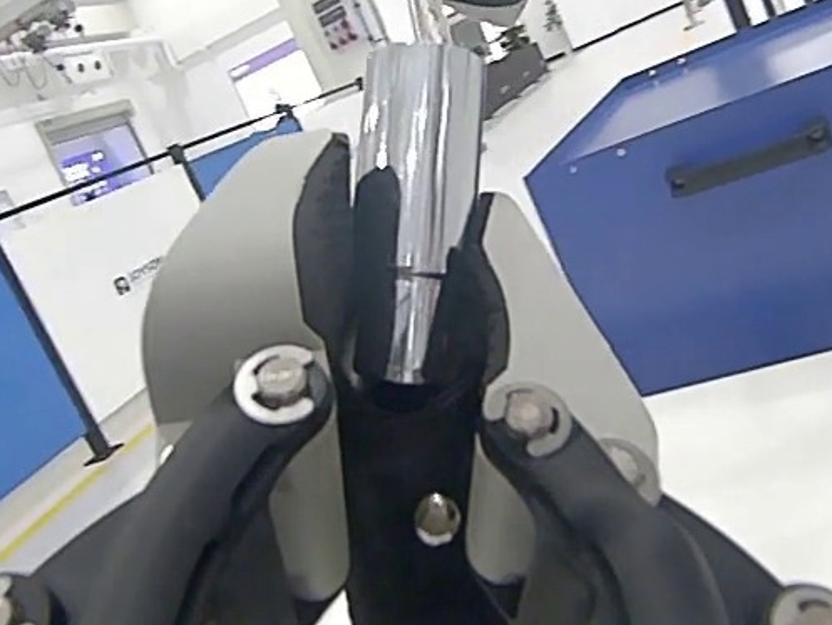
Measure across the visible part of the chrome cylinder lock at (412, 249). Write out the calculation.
Actual size ≈ 5.3 cm
Endpoints: (407, 383), (421, 38)
Apparent size = sqrt((421 - 407)^2 + (383 - 38)^2) = 345 px
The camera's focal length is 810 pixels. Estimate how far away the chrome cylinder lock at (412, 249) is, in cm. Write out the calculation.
Distance from the camera = focal length * actual size / apparent size = 810 * 5.3 / 345 = 12.4 cm
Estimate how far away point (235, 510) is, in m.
0.083
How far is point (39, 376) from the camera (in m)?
3.752
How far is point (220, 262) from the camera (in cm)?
10.5
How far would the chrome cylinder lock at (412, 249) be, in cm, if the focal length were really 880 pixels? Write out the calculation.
Distance from the camera = focal length * actual size / apparent size = 880 * 5.3 / 345 = 13.5 cm
